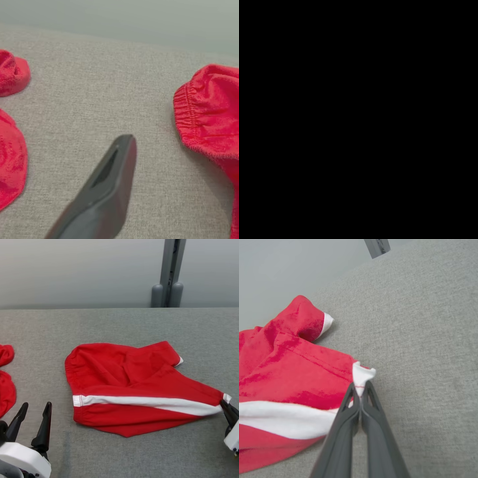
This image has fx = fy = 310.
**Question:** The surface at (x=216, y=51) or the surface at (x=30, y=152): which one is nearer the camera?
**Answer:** The surface at (x=30, y=152)

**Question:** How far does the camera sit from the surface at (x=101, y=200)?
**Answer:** About 83 mm

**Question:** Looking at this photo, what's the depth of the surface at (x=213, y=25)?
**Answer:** About 662 mm

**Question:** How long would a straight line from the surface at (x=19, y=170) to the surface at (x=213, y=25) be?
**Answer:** About 569 mm

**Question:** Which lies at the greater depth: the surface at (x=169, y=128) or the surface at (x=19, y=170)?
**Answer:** The surface at (x=169, y=128)

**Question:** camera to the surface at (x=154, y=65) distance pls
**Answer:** About 363 mm

